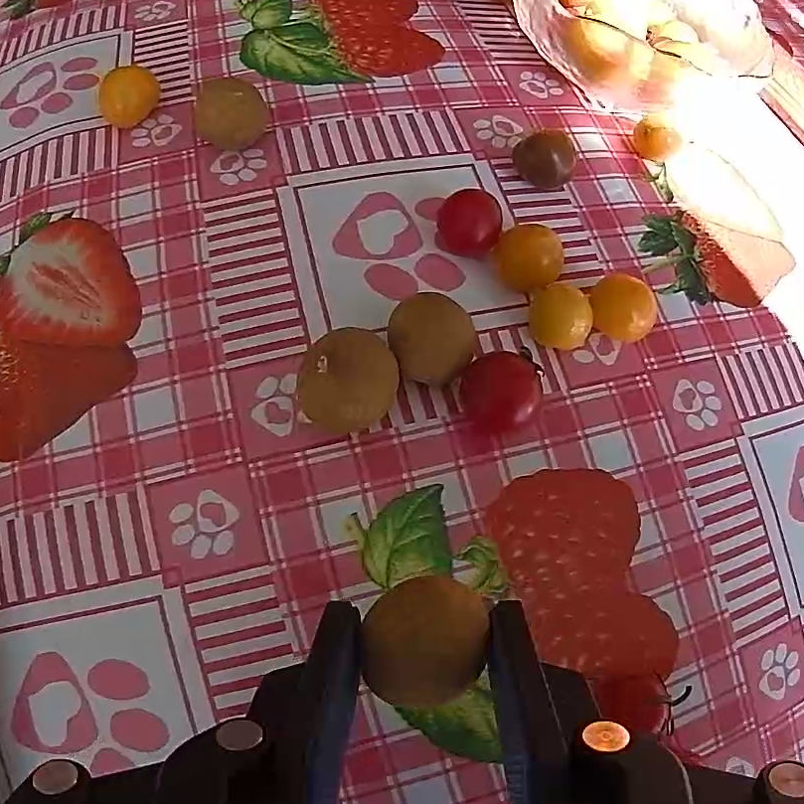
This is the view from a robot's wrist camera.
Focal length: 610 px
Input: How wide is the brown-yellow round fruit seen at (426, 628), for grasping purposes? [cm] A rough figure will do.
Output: 2 centimetres
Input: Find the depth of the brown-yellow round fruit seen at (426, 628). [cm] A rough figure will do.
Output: 11 centimetres
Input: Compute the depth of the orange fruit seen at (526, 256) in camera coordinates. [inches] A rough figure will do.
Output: 7 inches
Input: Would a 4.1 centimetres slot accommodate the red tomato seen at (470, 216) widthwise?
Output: Yes
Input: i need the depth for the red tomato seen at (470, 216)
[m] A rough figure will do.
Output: 0.17 metres
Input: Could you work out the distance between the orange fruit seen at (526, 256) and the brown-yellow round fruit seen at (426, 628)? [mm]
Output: 118 millimetres
